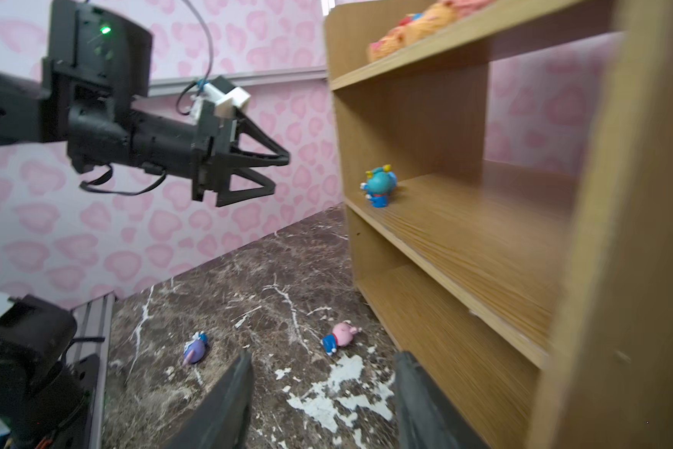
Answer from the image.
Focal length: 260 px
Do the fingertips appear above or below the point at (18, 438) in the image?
In the image, the fingertips are above the point at (18, 438).
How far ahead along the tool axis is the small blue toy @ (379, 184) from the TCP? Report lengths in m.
About 0.26 m, forward only.
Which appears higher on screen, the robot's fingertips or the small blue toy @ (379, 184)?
In the photo, the small blue toy @ (379, 184) appears higher than the robot's fingertips.
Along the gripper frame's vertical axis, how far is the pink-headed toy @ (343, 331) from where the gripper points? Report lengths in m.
Shift 0.20 m down.
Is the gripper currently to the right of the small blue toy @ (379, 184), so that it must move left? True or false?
False
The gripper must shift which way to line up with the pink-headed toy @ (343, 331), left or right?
Looks like right.
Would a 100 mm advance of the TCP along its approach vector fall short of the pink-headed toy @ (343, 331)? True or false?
True
